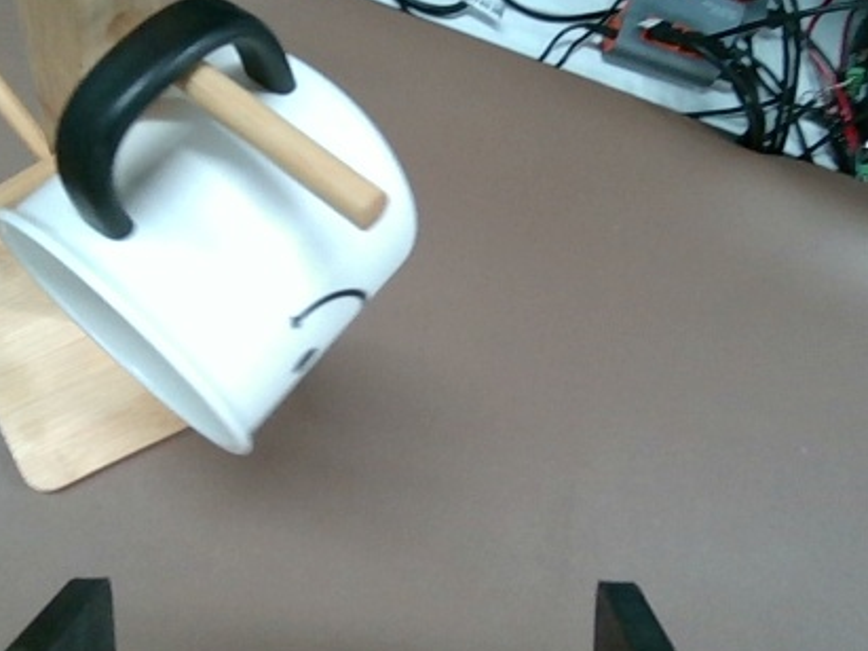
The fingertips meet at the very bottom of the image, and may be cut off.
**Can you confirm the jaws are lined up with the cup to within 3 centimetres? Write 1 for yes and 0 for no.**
0

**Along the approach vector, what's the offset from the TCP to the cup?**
4.7 centimetres.

